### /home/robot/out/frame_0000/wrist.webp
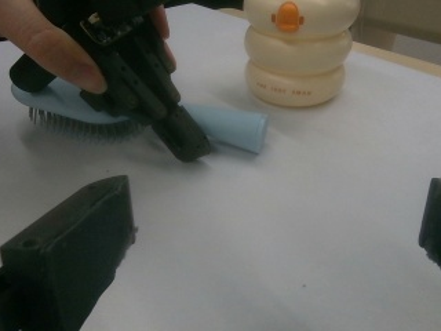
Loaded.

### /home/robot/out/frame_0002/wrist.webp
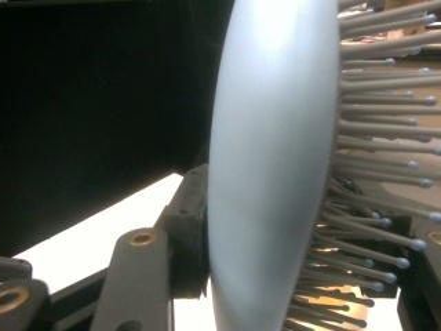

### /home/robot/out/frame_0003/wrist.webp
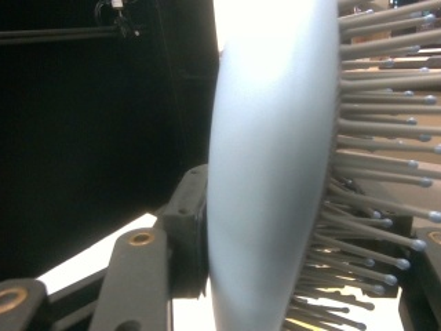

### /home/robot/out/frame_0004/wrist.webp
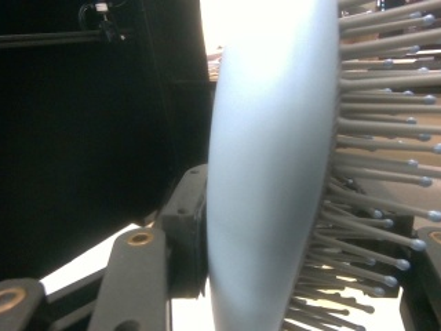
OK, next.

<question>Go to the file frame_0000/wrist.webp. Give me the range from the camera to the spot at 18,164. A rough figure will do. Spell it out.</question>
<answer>Ten inches.</answer>
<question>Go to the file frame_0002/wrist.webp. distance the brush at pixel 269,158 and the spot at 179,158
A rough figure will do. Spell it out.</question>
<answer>Sixty-one inches.</answer>
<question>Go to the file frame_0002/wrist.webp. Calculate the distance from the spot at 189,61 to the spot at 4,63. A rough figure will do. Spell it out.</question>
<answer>Twenty-eight inches.</answer>
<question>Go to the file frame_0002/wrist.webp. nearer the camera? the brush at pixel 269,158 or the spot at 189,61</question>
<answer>The brush at pixel 269,158.</answer>
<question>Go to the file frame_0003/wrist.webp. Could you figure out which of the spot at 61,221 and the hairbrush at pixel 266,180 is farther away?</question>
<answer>The spot at 61,221.</answer>
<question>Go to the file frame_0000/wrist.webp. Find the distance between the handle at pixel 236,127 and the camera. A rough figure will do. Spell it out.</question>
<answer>Nine inches.</answer>
